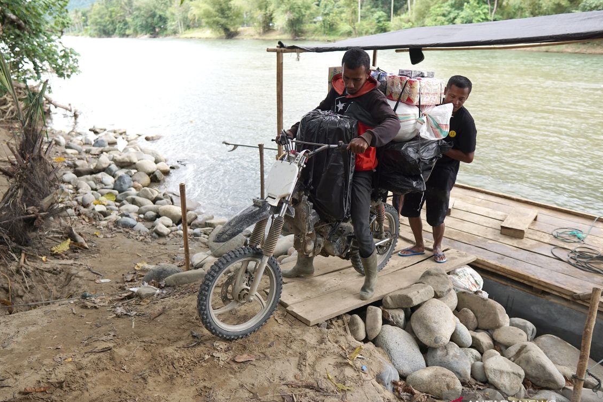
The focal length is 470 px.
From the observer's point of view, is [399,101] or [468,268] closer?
[399,101]

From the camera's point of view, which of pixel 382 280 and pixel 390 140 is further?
pixel 382 280

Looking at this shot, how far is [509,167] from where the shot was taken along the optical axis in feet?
38.8

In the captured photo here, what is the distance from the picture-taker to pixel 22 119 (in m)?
5.12

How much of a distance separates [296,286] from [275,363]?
963 mm

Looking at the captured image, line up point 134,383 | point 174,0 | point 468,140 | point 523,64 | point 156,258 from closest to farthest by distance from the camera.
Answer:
point 134,383, point 468,140, point 156,258, point 523,64, point 174,0

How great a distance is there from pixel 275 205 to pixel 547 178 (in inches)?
394

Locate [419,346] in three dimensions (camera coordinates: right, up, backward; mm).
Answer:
(988, -1213, -3907)

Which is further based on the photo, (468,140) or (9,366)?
(468,140)

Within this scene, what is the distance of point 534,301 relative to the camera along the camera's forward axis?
180 inches

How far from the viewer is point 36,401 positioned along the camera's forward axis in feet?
8.75

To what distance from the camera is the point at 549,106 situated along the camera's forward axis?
52.1 ft

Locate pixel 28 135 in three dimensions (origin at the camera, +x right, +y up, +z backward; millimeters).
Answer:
(-2943, 702, -5016)

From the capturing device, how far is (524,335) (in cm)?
412

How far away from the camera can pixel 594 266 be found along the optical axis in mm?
4681

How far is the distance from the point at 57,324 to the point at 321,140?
2.52 metres

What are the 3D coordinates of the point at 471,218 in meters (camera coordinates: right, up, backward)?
(2.17, -0.23, -5.99)

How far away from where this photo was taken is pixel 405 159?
358cm

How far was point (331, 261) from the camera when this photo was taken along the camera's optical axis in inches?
179

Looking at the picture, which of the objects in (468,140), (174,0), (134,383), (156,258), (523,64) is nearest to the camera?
(134,383)

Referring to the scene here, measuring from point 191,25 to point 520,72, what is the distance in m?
47.5

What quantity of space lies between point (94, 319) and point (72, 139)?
36.4ft

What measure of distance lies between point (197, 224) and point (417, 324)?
498 centimetres
